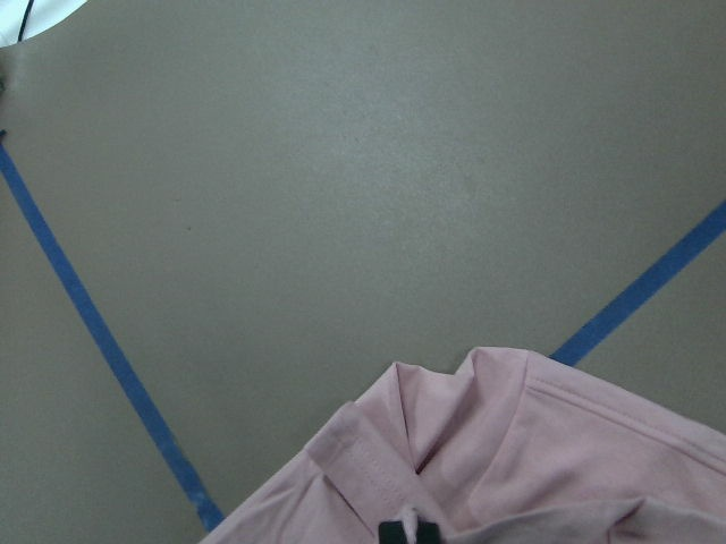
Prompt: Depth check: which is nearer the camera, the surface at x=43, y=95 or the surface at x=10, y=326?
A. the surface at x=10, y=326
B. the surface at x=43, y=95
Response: A. the surface at x=10, y=326

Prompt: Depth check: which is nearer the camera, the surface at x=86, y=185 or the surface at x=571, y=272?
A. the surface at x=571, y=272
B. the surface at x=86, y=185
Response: A. the surface at x=571, y=272

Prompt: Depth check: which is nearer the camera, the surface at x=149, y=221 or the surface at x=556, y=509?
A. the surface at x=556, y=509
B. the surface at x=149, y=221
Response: A. the surface at x=556, y=509

